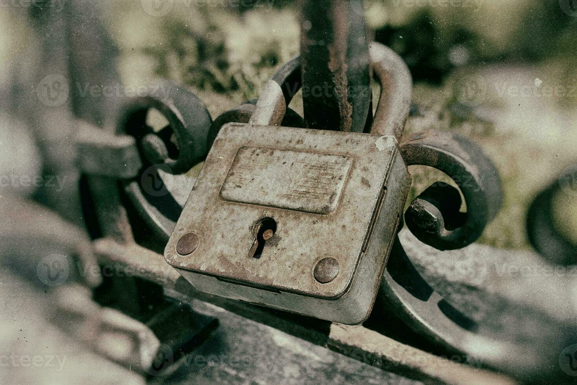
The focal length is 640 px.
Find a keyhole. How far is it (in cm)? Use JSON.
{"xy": [262, 236], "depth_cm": 22.0}
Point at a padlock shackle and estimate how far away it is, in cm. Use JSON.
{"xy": [386, 101], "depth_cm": 24.8}
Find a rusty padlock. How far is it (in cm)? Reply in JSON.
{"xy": [298, 204], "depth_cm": 21.5}
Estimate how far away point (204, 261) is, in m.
0.217
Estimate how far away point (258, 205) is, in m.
0.222
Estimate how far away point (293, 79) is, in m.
0.268
